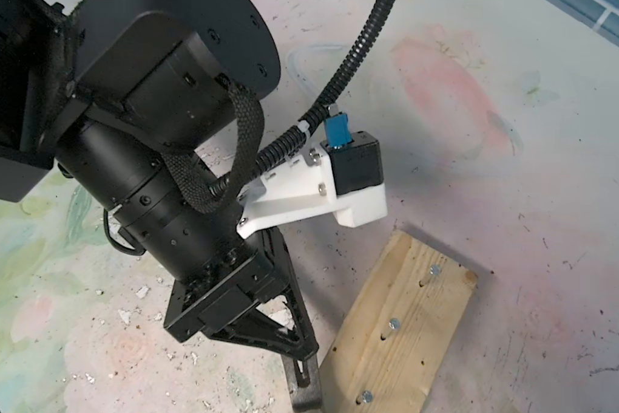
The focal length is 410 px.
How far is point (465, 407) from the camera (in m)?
0.34
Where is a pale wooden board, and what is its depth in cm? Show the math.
Location: (392, 365)
Endpoints: (338, 334), (431, 383)
Size in pixels = √((431 - 338)² + (383 - 334)²) = 105 px
True size ≈ 7.7 cm
Depth = focal length · true size / size in pixels = 410 · 7.7 / 105 = 30.1 cm
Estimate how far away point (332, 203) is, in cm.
24.6
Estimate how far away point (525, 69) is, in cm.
46.9
